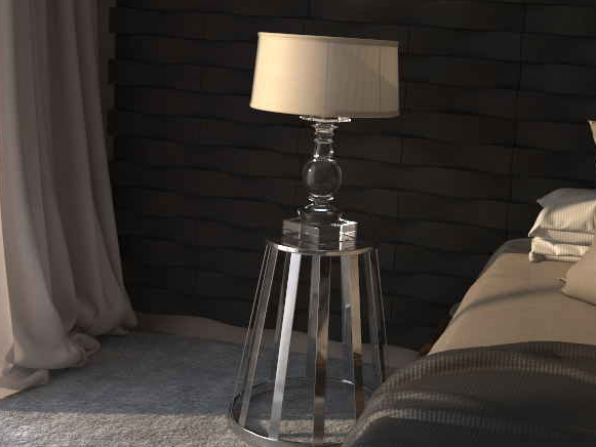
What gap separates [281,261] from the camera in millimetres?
3516

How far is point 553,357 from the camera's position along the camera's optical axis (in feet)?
5.80

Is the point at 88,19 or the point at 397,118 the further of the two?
the point at 88,19

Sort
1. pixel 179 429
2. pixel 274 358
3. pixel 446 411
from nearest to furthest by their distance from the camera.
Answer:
pixel 446 411 < pixel 179 429 < pixel 274 358

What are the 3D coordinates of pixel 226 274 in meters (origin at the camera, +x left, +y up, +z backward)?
(0.27, -0.20, -3.60)

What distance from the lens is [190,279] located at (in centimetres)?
364

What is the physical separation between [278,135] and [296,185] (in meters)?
0.20

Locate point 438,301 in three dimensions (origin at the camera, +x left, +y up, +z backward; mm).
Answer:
(-512, -287, -3278)

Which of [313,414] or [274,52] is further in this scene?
[313,414]

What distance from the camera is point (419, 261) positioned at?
130 inches

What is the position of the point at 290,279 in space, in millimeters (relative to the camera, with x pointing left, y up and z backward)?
(19, -167, -2753)

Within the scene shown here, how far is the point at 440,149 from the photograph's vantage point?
321 centimetres

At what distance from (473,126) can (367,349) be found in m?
0.98

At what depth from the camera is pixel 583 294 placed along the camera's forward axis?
218 cm

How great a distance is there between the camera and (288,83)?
103 inches

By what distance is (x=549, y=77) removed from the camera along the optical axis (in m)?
3.01

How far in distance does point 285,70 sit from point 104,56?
1.33 m

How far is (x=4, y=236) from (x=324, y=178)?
3.62 feet

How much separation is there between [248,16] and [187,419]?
1.46 m

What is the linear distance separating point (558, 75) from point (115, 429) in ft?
6.03

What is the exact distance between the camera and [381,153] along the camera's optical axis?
129 inches

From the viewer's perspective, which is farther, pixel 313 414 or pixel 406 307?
pixel 406 307

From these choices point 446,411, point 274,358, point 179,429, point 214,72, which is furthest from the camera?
point 214,72
